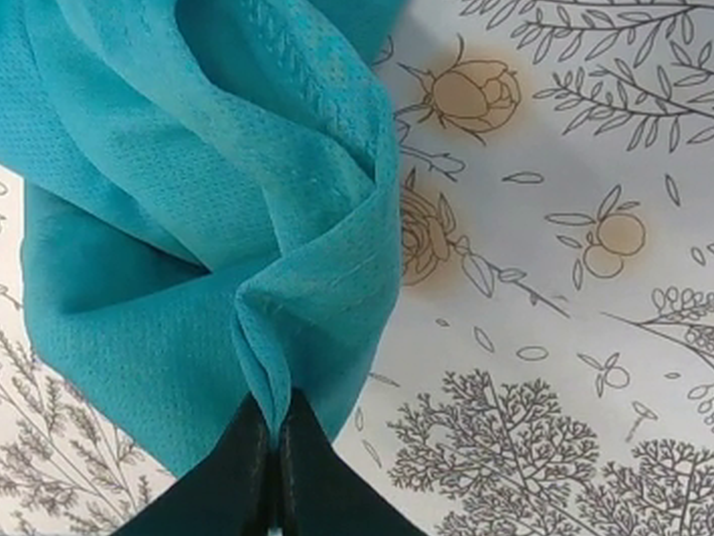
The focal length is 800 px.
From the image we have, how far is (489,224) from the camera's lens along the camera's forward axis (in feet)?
0.623

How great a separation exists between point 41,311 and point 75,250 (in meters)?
0.021

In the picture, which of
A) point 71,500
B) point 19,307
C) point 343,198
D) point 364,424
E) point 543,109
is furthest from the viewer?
point 71,500

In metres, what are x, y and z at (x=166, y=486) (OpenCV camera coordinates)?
(-0.068, 0.077, 0.272)

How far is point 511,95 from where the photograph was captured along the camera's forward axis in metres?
0.176

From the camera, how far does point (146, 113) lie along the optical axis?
0.164 m

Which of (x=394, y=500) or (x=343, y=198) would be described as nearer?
(x=343, y=198)

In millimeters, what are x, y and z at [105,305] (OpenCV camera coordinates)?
(-55, 8, 170)

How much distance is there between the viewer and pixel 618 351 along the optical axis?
19.1 cm

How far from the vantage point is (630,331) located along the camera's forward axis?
18.9cm

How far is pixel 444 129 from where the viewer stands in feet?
0.604

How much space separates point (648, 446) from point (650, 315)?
0.036m

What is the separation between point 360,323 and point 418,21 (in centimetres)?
6.9

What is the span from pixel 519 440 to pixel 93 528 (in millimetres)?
180

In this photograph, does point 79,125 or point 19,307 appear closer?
point 79,125

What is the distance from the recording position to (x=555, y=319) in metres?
0.194

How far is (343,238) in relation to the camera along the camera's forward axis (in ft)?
0.464

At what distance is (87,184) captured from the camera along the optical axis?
0.183 metres

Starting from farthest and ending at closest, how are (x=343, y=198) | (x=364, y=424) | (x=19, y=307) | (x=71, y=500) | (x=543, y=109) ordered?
(x=71, y=500) → (x=19, y=307) → (x=364, y=424) → (x=543, y=109) → (x=343, y=198)

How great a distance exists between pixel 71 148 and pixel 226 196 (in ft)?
0.148

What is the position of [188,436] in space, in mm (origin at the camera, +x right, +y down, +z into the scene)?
(-33, 33, 151)

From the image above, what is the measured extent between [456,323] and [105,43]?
107 mm

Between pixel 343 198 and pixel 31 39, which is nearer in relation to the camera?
pixel 343 198
